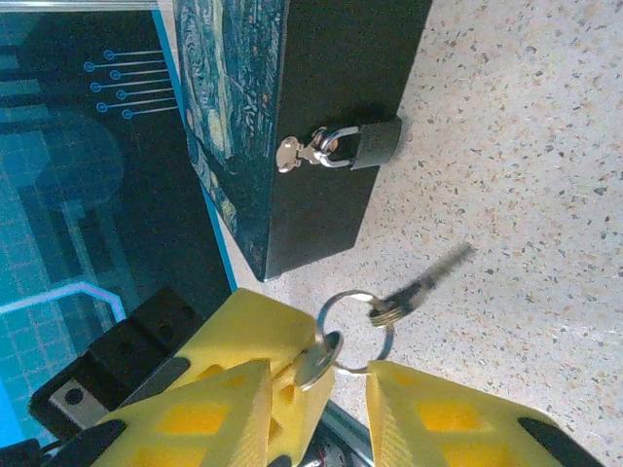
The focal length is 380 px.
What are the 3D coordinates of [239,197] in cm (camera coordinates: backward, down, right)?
(-27.5, -2.9, -5.3)

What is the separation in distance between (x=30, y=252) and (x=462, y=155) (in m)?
0.728

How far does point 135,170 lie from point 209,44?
1.834 ft

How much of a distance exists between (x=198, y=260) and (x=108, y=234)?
17.2 cm

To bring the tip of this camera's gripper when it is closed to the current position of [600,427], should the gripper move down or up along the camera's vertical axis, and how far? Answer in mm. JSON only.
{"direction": "down", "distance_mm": 56}

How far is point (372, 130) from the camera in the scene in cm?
21.7

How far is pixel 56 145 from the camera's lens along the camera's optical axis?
0.668 metres

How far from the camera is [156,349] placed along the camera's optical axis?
0.538 feet

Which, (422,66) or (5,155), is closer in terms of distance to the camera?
(422,66)

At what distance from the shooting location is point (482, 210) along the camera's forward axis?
203 millimetres

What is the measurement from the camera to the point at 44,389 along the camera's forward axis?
0.144 meters

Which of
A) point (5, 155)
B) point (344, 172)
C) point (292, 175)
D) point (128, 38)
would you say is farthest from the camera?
point (128, 38)

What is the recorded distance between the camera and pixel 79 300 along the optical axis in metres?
0.686

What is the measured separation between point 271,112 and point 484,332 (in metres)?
0.175

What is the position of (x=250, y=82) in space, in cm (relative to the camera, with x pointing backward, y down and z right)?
(-20.5, -8.4, -3.4)

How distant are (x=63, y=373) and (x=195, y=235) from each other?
2.132ft

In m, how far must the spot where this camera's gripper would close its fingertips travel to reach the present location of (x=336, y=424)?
0.408

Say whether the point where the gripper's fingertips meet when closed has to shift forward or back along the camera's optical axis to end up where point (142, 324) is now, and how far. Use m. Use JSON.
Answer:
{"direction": "forward", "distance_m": 0.071}

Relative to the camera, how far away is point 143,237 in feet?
2.413

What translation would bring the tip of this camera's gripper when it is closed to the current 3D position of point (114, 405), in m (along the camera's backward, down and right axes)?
(-0.055, 0.031, -0.079)

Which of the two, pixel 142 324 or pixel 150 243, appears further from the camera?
pixel 150 243

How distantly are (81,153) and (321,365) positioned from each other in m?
0.734

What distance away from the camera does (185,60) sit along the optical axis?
0.297 metres

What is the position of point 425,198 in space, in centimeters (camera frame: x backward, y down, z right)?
(-23.6, -2.4, 7.0)

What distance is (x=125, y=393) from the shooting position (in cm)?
15.4

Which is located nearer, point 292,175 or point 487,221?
point 487,221

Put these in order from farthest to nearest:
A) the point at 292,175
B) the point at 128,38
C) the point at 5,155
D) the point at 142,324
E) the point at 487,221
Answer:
the point at 128,38 > the point at 5,155 > the point at 292,175 > the point at 487,221 > the point at 142,324
